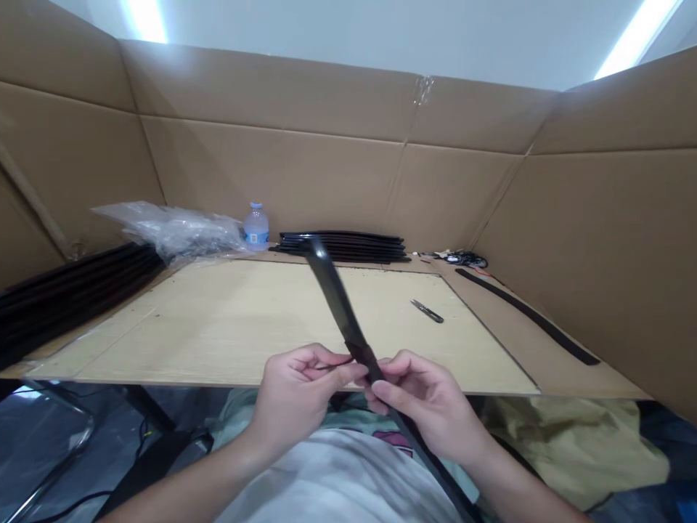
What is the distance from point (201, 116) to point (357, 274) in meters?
0.706

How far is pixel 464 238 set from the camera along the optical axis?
2.780 feet

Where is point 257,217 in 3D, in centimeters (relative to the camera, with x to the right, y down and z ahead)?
(-27.4, -17.7, 67.8)

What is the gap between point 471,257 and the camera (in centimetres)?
82.8

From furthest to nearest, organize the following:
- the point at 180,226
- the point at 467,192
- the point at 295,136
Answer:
the point at 467,192 → the point at 295,136 → the point at 180,226

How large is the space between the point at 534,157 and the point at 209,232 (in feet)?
3.220

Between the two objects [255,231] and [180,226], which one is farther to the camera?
[255,231]

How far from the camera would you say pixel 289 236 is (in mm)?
731

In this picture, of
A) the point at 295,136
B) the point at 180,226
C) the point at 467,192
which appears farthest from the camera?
the point at 467,192

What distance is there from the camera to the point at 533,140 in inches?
25.55

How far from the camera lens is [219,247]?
0.639 metres

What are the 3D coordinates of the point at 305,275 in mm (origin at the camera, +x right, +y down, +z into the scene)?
(-113, 50, 597)

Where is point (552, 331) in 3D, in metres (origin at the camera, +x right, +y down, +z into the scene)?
(0.433, 0.196, 0.508)

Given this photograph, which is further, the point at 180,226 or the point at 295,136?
the point at 295,136

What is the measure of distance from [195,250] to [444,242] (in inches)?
32.33

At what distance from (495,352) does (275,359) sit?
405mm

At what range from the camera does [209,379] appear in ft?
1.026

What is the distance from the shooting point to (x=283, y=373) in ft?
0.682

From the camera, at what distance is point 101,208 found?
0.519 m

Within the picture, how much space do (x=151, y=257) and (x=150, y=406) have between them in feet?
2.072

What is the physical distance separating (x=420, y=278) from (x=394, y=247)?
6.51 inches

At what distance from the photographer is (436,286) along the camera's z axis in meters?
0.649
